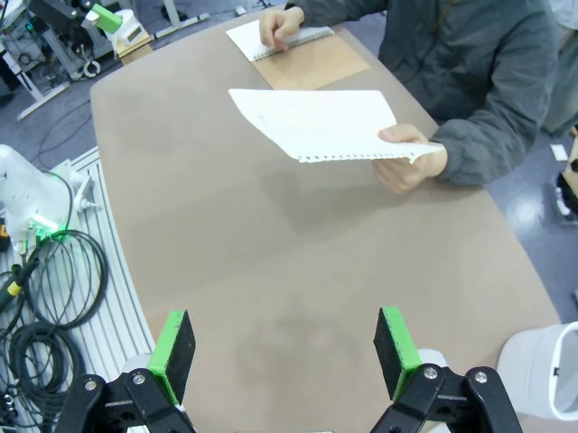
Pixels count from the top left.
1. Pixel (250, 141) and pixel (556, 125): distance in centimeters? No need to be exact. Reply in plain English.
It comes to 206cm.
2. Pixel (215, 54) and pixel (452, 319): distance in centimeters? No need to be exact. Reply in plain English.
It comes to 68cm.
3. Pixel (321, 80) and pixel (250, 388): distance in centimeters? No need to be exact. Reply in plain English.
It comes to 55cm.
